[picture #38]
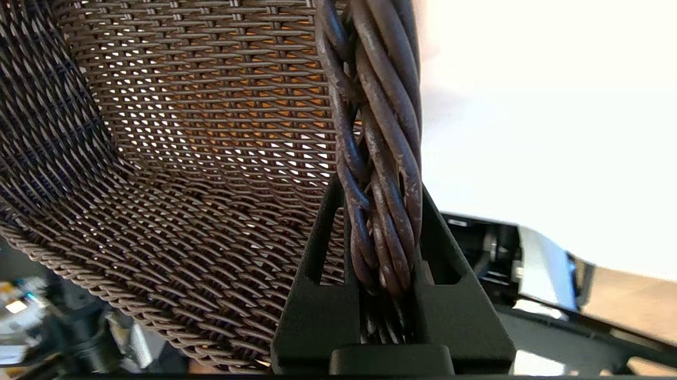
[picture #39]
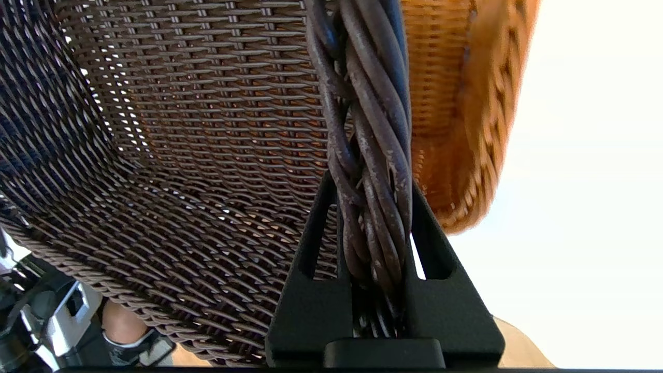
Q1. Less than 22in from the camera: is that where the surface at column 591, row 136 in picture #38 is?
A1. Yes.

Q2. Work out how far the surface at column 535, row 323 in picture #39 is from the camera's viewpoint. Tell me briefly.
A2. The camera is 12.6in from the surface at column 535, row 323 in picture #39.

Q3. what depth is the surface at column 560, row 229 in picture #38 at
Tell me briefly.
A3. The camera is 12.5in from the surface at column 560, row 229 in picture #38.

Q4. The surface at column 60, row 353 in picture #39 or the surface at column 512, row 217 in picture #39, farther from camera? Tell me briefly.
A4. It's the surface at column 60, row 353 in picture #39.

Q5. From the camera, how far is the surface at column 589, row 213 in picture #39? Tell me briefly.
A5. Somewhere near 10.6in.

